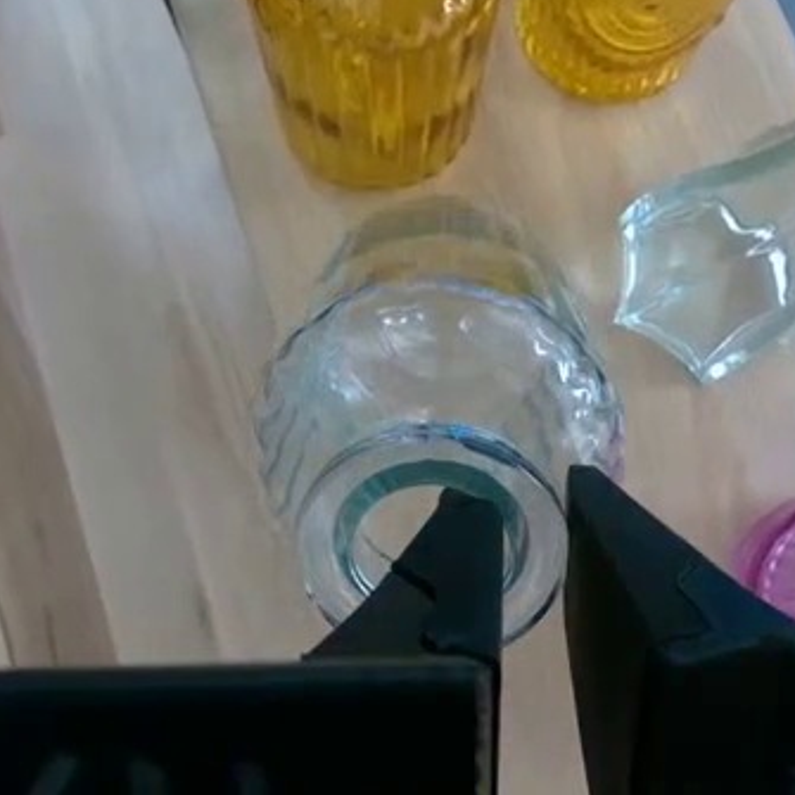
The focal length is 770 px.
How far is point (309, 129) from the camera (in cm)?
20.7
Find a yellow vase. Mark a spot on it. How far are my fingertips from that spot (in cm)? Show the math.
Where the fingertips would meet: at (526, 504), depth ~ 10.9 cm
Yellow vase: at (376, 13), depth ~ 16.0 cm
Forward = object depth - fingertip depth = 16.0 - 10.9 = 5.1 cm
Right of the fingertips ~ -2.7 cm
Down from the fingertips ~ -9.4 cm
Distance = sqrt(forward**2 + right**2 + down**2) = sqrt(5.1**2 + (-2.7)**2 + (-9.4)**2) = 11.0 cm
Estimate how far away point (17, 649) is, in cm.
33.6
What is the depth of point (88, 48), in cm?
39.3
